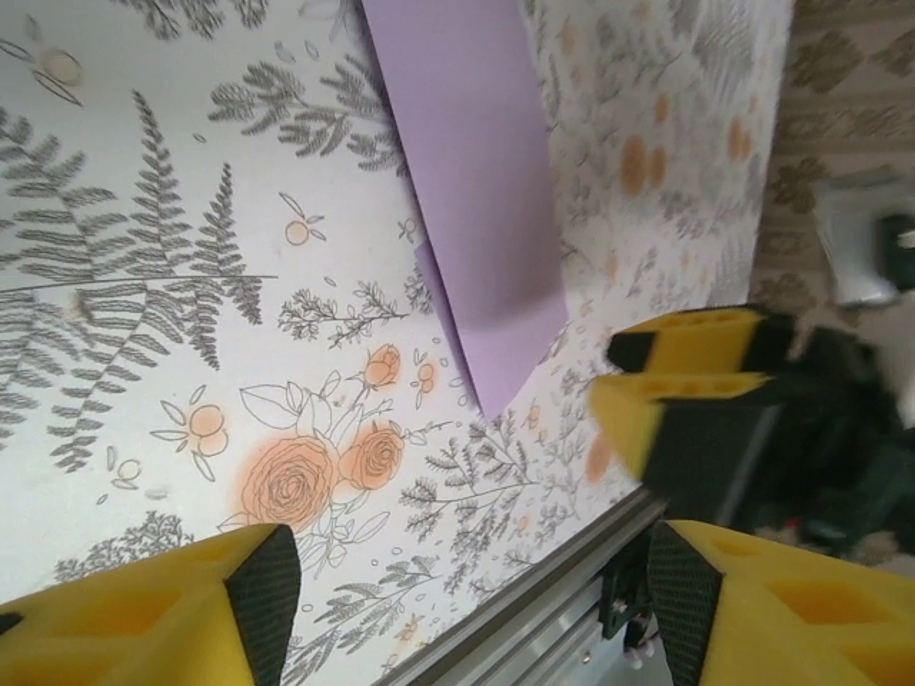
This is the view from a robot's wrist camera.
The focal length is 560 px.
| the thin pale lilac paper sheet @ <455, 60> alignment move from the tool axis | 0.005 meters to the left; 0.077 meters up |
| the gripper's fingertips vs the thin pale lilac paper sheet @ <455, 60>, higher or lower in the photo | lower |
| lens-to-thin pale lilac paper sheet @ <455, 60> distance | 0.226 meters |
